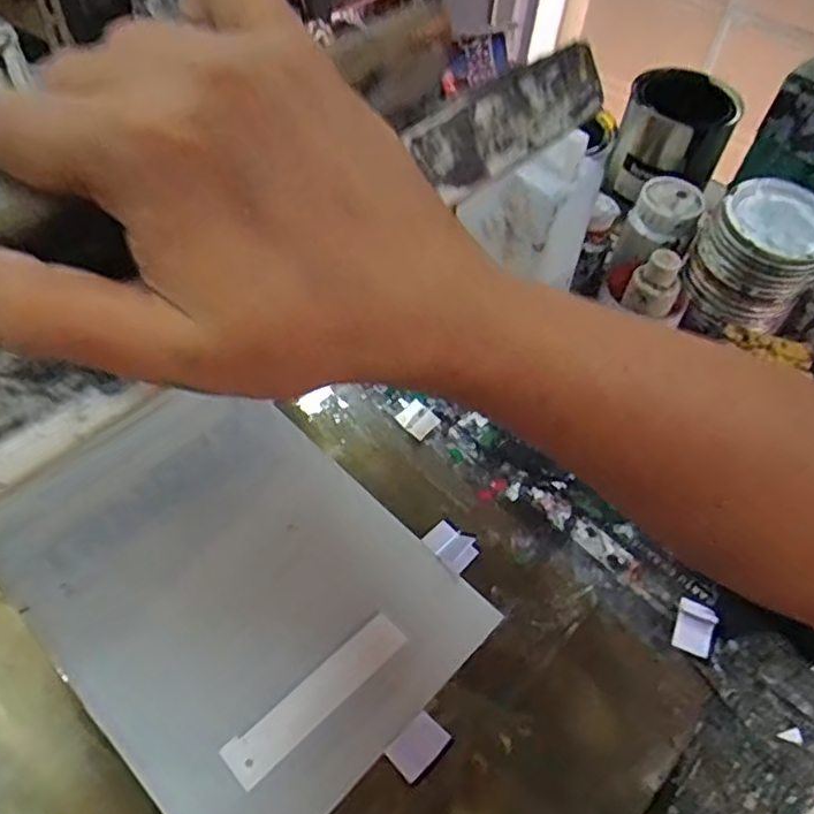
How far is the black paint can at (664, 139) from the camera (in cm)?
71.1
